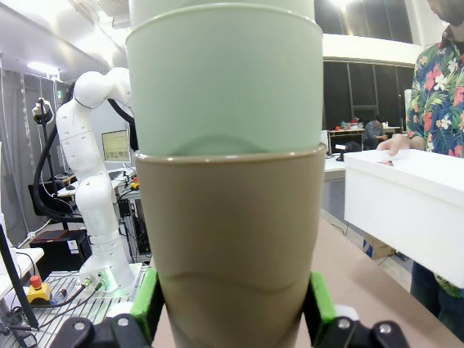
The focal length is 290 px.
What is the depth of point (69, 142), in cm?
80.6
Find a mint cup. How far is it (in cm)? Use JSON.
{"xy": [227, 74], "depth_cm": 7.8}
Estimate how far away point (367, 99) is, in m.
5.930
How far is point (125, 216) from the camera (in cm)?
243.3
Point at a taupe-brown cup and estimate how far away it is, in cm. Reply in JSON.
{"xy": [232, 220], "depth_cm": 8.8}
